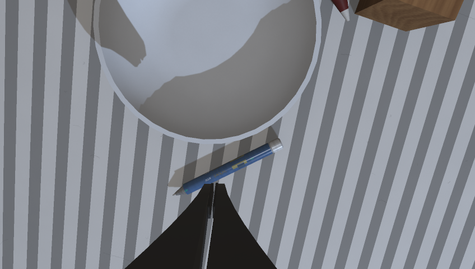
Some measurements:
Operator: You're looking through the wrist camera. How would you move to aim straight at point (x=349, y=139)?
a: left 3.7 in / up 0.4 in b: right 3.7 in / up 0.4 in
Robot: b: right 3.7 in / up 0.4 in
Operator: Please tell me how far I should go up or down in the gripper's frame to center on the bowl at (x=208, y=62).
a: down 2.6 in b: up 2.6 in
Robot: b: up 2.6 in
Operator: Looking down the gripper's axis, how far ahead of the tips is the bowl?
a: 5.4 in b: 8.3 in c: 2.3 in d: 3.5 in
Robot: c: 2.3 in
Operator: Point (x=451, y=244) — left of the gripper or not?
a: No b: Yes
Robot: a: No
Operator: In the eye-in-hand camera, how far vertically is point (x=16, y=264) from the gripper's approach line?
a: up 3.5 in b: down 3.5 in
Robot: b: down 3.5 in
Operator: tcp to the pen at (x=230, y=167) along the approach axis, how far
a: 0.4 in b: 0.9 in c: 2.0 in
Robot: c: 2.0 in
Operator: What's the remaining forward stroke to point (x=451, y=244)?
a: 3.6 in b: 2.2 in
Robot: b: 2.2 in
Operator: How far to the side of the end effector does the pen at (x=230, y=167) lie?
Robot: Right 0.3 in
